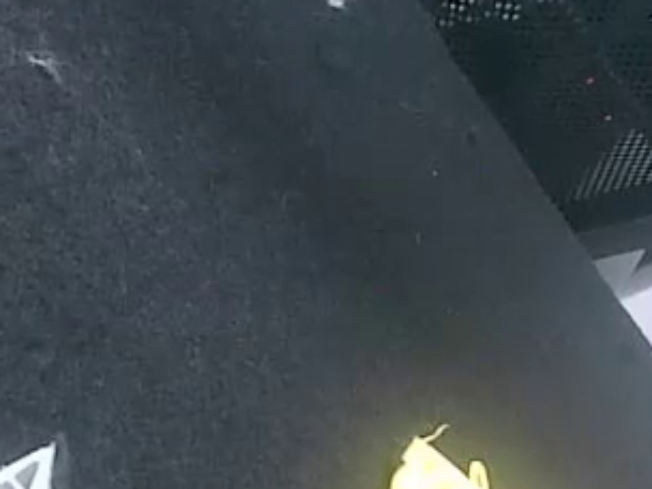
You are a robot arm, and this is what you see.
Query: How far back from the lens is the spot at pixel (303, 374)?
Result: approx. 27 centimetres
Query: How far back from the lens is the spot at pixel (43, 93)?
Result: approx. 25 centimetres
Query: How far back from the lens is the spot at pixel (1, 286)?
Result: approx. 21 centimetres
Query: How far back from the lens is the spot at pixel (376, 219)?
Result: approx. 33 centimetres
